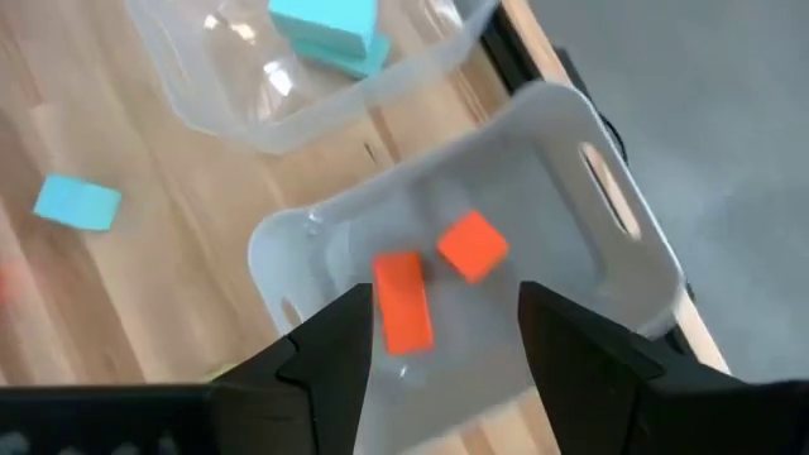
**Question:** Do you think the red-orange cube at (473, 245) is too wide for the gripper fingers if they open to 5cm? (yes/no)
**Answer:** No.

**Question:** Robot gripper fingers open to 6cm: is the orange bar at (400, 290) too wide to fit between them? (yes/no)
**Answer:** No.

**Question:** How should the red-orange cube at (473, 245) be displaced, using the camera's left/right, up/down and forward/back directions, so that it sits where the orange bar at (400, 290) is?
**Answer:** 4.2cm to the left, 2.9cm down, 3.0cm forward.

